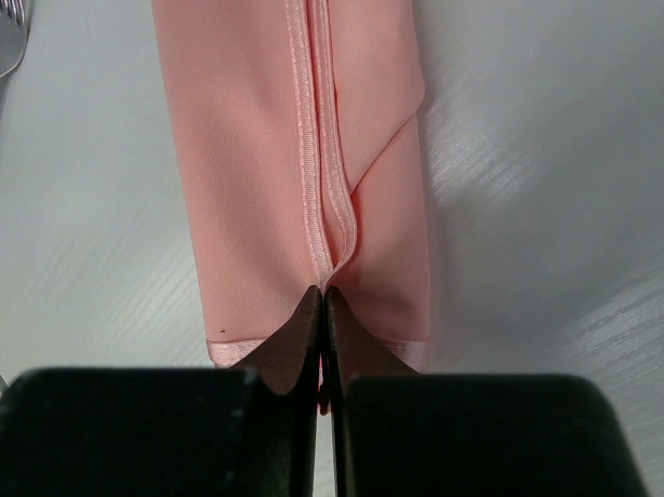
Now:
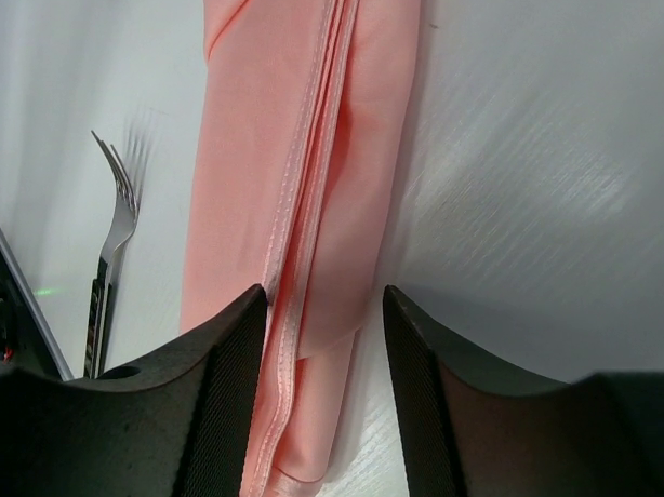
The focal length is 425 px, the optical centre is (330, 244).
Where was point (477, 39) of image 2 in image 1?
out of view
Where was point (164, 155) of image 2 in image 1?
out of view
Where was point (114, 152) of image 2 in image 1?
out of view
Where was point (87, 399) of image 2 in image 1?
on the gripper
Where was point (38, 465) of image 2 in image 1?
on the gripper
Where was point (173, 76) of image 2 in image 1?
out of view
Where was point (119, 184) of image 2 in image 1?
out of view
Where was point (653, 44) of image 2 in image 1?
out of view
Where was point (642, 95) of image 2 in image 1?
out of view
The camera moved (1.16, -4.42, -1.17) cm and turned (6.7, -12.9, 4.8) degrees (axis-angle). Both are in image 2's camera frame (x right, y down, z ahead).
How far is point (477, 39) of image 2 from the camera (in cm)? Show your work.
In image 1: out of view, so can't triangulate
Depth by eye ≈ 12.1 cm
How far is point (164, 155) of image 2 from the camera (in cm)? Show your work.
In image 1: out of view, so can't triangulate
Depth by eye ≈ 22.3 cm
